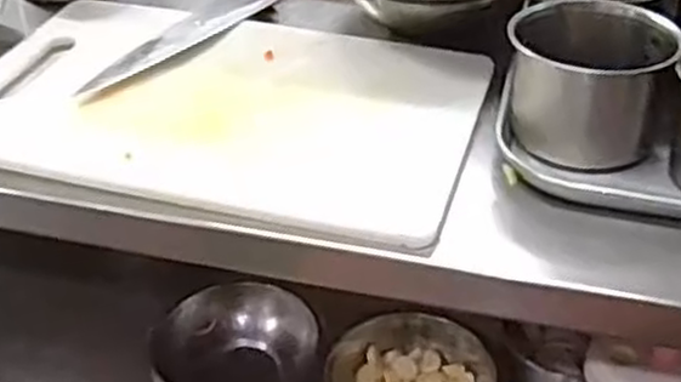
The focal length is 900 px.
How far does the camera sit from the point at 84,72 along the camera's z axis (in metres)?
0.739

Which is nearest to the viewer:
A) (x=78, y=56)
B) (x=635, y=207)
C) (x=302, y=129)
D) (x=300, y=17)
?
(x=635, y=207)

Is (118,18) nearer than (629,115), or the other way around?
(629,115)

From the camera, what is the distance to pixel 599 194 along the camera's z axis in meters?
0.602

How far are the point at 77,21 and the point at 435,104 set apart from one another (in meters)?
0.345

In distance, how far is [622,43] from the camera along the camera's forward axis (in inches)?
25.67

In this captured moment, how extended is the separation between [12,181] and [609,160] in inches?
16.79

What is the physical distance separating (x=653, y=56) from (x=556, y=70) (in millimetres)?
91

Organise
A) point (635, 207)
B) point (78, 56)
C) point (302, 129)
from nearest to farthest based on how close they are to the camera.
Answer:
point (635, 207), point (302, 129), point (78, 56)

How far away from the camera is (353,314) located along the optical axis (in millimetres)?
912

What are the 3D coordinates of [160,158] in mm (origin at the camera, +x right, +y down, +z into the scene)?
(-128, -23, 640)

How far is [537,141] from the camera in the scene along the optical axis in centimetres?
64.2

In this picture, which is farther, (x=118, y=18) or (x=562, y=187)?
(x=118, y=18)

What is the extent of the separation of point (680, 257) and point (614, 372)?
0.117 meters

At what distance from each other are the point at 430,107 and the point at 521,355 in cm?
27.6

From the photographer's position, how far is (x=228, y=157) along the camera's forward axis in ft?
2.119

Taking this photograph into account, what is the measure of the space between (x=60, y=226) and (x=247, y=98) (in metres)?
0.173

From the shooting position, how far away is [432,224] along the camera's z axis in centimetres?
58.0

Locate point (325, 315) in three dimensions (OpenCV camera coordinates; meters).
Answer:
(-0.015, 0.126, 0.912)

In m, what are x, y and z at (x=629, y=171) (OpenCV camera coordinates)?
(0.207, -0.014, 0.639)

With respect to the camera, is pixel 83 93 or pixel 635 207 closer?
pixel 635 207

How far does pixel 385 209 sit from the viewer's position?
599 millimetres

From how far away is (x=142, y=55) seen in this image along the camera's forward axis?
0.751 metres
